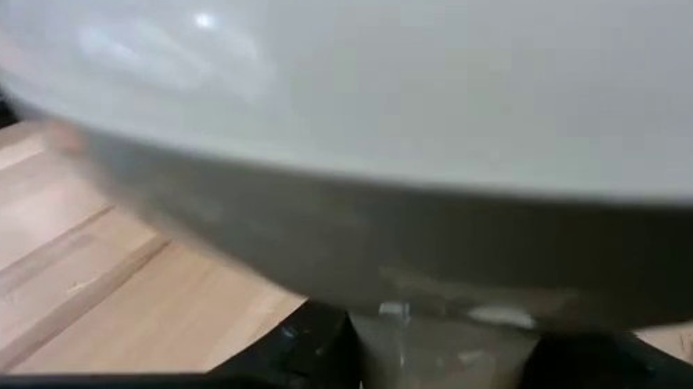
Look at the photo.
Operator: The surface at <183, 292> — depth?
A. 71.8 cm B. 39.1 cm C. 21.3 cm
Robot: C. 21.3 cm
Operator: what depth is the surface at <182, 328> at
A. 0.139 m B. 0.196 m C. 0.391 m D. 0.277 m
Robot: B. 0.196 m
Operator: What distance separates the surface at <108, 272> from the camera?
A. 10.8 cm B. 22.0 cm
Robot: B. 22.0 cm
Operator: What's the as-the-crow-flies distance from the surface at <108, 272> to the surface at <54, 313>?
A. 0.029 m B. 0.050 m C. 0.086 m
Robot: A. 0.029 m
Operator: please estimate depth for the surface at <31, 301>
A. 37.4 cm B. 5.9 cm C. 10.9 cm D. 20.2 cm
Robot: D. 20.2 cm
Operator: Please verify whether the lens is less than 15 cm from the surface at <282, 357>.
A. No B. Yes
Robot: B. Yes
